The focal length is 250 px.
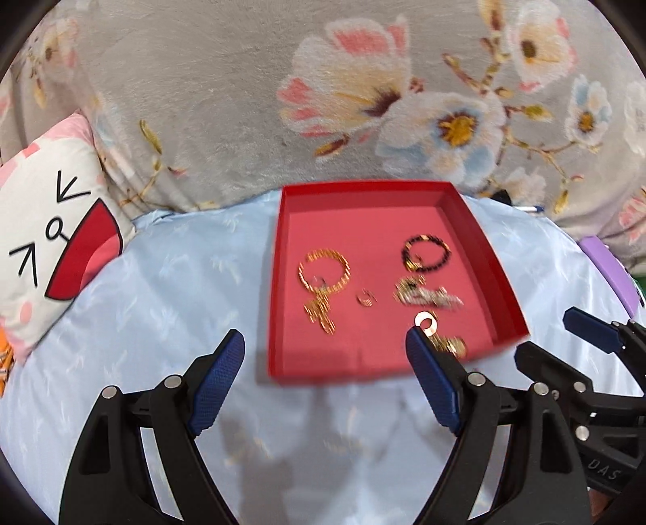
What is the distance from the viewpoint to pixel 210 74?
231 mm

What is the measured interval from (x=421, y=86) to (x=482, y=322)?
306 mm

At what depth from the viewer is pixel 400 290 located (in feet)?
0.865

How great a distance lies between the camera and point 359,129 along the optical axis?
0.317 meters

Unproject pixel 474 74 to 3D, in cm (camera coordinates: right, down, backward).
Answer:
(20.5, -25.4, -21.7)

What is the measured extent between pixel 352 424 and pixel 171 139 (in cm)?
43.6

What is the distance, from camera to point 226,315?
254 millimetres

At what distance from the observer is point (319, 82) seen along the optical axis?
0.257 metres

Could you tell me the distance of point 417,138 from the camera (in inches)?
12.65

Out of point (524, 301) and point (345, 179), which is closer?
point (524, 301)

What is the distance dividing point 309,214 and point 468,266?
0.229m

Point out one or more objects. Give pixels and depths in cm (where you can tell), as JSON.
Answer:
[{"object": "chain", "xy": [319, 309]}, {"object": "black bead bracelet", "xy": [428, 255]}, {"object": "grey flowered blanket", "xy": [363, 101], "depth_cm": 28.0}, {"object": "small gold ring", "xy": [366, 298]}, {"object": "red tray", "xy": [363, 198], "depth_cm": 33.6}]

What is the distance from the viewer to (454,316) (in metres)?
0.241

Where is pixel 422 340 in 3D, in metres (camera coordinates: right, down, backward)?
(0.043, 0.034, -0.098)

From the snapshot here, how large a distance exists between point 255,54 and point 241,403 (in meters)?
0.384

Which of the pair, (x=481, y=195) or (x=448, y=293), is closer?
(x=448, y=293)

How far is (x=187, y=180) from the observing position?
0.363 metres

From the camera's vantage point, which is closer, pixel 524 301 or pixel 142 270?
pixel 524 301
